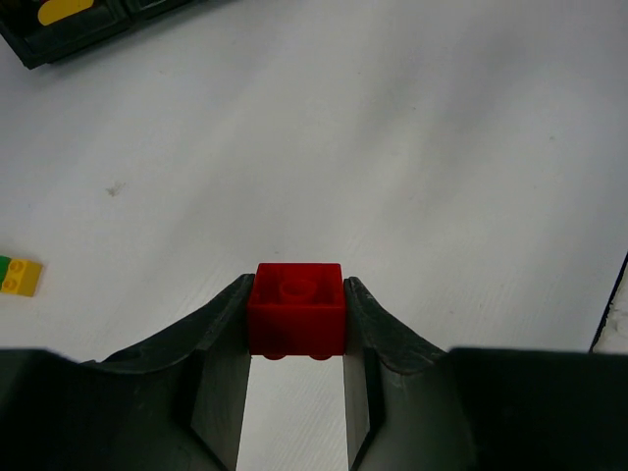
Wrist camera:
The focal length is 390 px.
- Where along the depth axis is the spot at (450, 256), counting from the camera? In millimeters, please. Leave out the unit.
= 332
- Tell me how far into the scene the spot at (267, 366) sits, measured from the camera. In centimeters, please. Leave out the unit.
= 31.8
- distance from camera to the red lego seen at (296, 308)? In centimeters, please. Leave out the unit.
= 11.9
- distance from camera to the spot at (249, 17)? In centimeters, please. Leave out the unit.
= 42.4
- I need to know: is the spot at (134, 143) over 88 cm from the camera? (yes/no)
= No.
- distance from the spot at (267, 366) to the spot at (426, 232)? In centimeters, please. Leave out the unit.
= 17.9
